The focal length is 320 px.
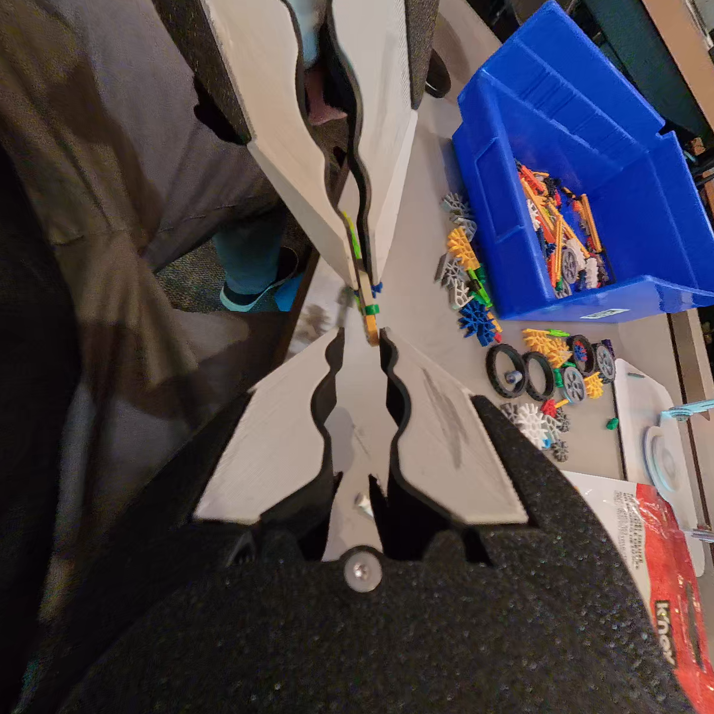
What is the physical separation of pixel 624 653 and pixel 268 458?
0.070 meters

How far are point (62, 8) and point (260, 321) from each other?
25.0 centimetres

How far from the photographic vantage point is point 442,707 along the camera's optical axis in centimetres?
3.7

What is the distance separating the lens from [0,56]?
0.657ft

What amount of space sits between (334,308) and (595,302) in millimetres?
205

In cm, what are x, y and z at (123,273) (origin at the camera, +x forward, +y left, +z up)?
(21.3, 15.0, 5.3)

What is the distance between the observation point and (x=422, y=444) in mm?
78

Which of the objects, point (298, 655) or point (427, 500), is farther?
point (427, 500)

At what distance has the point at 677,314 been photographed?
0.564 metres

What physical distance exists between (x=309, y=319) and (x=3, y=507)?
14.1 cm

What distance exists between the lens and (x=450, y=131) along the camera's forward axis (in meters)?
0.315

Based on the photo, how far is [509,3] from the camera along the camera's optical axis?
28.2cm

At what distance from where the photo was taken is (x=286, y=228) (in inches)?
37.78

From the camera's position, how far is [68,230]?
0.205 metres

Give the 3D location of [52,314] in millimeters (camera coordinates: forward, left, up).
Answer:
(143, 132, 18)

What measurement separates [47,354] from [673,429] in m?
0.613

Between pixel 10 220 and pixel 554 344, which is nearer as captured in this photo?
pixel 10 220

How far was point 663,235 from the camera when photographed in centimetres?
37.8

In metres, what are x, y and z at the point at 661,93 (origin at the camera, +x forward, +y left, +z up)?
(0.596, -0.566, 0.488)

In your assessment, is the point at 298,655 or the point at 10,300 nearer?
the point at 298,655

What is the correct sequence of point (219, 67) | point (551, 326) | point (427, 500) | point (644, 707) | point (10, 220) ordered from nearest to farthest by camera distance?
point (644, 707) < point (427, 500) < point (219, 67) < point (10, 220) < point (551, 326)

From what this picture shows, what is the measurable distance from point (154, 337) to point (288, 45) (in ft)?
0.570

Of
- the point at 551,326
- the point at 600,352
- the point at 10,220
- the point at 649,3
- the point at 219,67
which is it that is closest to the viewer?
the point at 219,67
